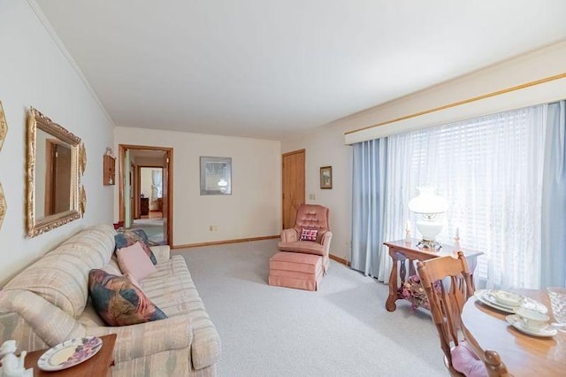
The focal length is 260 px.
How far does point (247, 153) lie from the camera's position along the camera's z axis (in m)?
5.84

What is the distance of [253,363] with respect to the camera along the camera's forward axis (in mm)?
1865

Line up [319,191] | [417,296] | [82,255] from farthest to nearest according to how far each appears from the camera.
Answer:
[319,191]
[417,296]
[82,255]

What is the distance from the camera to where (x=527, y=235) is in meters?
2.13

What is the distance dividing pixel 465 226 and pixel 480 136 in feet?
2.87

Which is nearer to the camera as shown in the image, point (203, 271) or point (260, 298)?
point (260, 298)

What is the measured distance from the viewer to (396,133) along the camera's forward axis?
10.4 feet

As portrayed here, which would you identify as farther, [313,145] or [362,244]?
[313,145]

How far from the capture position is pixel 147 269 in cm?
244

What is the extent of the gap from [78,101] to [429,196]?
3403 mm

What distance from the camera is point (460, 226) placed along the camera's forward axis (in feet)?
8.66

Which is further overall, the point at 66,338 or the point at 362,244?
the point at 362,244

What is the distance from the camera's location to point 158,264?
2.79 m

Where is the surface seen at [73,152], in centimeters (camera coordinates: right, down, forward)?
(-172, -29, 217)

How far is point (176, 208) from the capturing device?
204 inches

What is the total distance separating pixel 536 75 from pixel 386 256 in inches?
89.5

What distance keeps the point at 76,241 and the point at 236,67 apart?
182cm

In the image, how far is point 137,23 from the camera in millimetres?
1708

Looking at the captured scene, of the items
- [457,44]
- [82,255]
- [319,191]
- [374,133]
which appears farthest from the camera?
[319,191]

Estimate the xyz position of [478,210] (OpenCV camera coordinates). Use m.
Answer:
(1.84, 0.20, 2.48)

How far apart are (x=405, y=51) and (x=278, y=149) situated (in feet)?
14.0

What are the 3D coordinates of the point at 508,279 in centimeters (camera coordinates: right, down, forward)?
(193, 77, 225)

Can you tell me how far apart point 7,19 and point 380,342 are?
3023 millimetres
